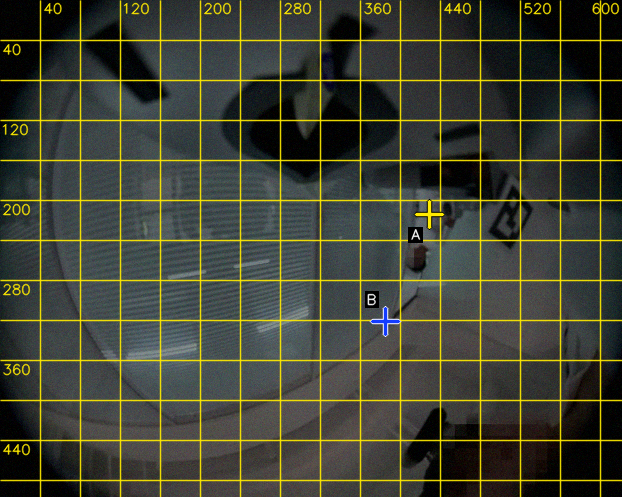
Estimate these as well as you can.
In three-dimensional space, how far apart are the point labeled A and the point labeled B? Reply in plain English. A string stretched from the point labeled A to the point labeled B would measure 118.1 cm.
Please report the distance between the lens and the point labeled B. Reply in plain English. From the lens, the point labeled B is about 139.1 cm away.
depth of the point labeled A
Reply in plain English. In this image, the depth of the point labeled A is roughly 111.4 cm.
